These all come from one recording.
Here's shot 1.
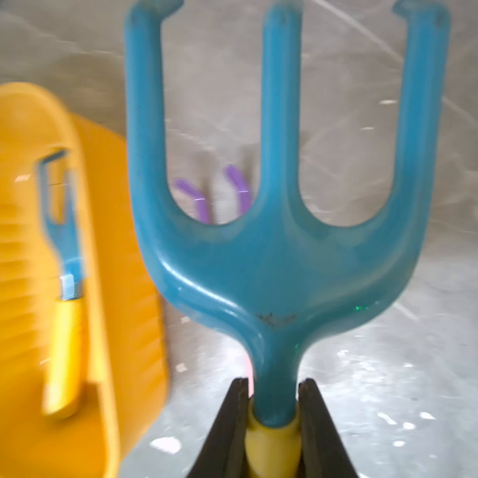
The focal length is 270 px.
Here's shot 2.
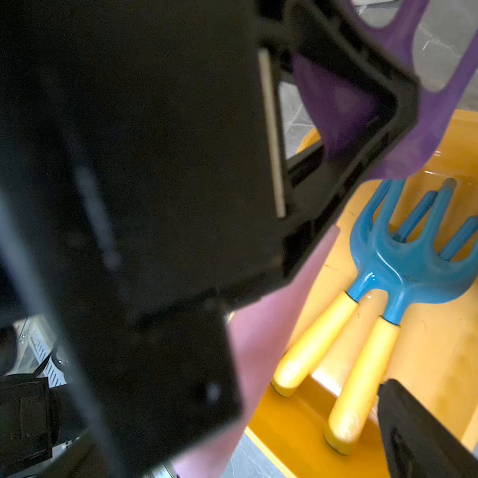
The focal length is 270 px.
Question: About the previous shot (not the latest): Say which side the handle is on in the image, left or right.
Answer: Left.

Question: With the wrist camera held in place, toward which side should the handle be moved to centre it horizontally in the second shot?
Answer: Left.

